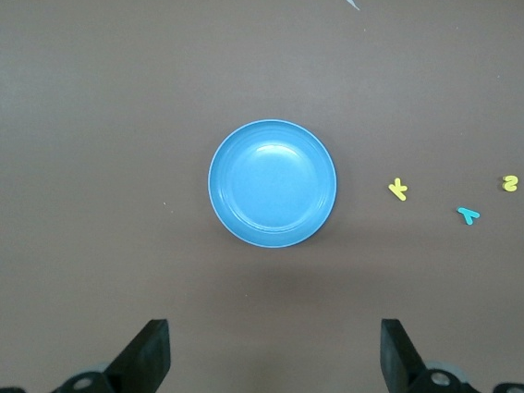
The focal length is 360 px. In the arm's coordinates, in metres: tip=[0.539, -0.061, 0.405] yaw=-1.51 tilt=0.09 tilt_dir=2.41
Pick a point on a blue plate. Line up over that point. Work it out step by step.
Blue plate: at (272, 182)
Where the gripper would land: (307, 193)
Gap right in the image: about -0.056 m
Gap up in the image: about 0.017 m
Image right, in the arm's axes = (cos(yaw), sin(yaw)) = (cos(-1.51), sin(-1.51)) = (0.061, -0.998)
Image up, in the arm's axes = (-sin(yaw), cos(yaw)) = (0.998, 0.061)
Move = gap right * image right + gap up * image up = -0.056 * (0.061, -0.998) + 0.017 * (0.998, 0.061) = (0.014, 0.057) m
New position = tip + move = (0.539, -0.061) + (0.014, 0.057) = (0.553, -0.004) m
Distance to move = sqrt(0.014^2 + 0.057^2) = 0.059 m
Lined up before moving (within 0.02 m)? 0.059 >= 0.02, so no
